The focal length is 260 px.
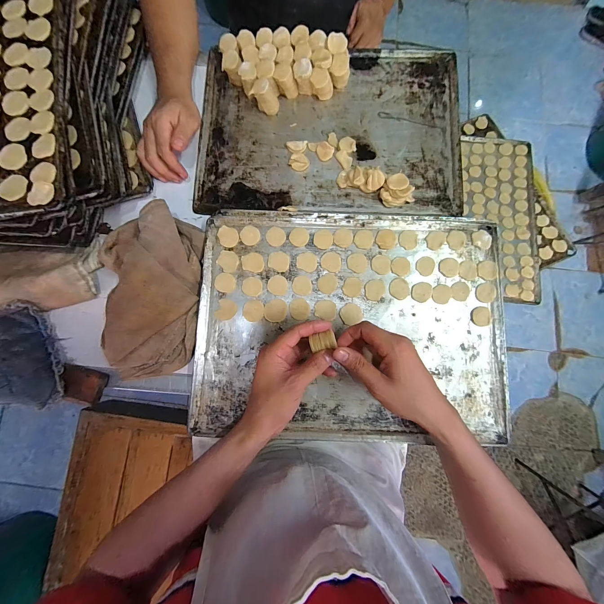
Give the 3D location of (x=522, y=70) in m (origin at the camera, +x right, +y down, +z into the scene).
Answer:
(1.212, -1.272, 1.406)

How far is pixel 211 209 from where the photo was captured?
0.439 metres

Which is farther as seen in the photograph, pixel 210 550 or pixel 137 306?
pixel 137 306

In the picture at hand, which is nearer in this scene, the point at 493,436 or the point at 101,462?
the point at 493,436

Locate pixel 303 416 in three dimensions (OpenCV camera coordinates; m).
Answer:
(0.002, 0.164, 0.368)

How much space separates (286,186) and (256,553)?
1.556ft

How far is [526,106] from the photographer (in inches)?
53.74

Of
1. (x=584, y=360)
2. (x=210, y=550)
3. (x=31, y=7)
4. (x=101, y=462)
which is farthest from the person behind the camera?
(x=584, y=360)

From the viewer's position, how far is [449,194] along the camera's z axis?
433 millimetres

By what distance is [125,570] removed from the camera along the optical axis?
0.887ft

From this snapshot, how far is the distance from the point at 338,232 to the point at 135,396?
111.1 cm

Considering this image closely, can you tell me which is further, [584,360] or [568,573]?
[584,360]

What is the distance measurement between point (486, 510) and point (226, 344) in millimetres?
378

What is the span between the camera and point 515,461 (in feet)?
3.580

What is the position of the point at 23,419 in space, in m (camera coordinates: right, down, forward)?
(-1.174, 0.497, 1.081)

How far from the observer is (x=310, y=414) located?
36.9 cm

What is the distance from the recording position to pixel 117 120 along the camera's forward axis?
0.437m

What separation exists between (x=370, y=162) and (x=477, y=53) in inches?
68.91

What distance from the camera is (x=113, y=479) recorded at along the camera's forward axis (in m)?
0.932

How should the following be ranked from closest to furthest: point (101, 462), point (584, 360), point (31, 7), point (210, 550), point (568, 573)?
point (210, 550), point (568, 573), point (31, 7), point (101, 462), point (584, 360)

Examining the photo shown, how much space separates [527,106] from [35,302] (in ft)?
7.046

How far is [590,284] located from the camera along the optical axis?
3.967 feet

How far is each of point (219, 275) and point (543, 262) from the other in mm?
777
